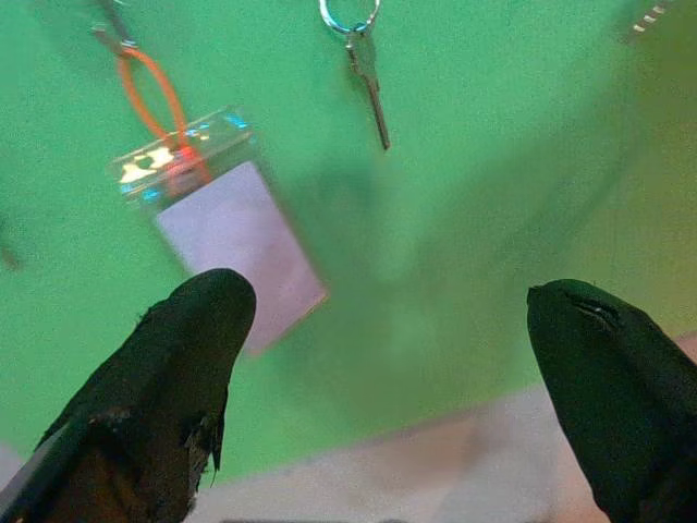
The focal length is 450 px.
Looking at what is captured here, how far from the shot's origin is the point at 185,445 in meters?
0.069

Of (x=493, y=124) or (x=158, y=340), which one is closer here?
(x=158, y=340)

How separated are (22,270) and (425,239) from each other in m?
0.174

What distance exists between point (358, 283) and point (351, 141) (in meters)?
0.071

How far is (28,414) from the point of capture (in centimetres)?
23.2

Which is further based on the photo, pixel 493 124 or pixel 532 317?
pixel 493 124

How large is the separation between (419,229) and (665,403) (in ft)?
0.492

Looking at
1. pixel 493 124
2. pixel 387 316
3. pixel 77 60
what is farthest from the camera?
pixel 387 316

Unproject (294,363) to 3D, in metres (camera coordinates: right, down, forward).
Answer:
(-0.031, 0.052, 0.240)

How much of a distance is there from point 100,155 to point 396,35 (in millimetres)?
117

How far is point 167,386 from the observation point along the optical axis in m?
0.065

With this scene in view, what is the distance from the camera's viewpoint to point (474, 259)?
0.727 ft

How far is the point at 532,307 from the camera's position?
10.0 centimetres

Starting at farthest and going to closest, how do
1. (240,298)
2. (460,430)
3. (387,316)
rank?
(460,430)
(387,316)
(240,298)

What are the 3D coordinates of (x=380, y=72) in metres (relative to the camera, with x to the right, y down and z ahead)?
(0.010, -0.072, 0.164)

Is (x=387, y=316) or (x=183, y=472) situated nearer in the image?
(x=183, y=472)

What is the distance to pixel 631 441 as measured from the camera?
6.6 cm

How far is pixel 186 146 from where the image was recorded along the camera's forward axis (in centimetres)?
16.5

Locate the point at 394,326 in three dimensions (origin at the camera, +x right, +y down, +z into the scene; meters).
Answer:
(0.022, 0.032, 0.238)

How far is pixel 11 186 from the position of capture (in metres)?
0.164

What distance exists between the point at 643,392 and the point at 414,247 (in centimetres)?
14.9

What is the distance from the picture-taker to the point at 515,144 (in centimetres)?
19.0

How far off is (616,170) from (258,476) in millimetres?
283
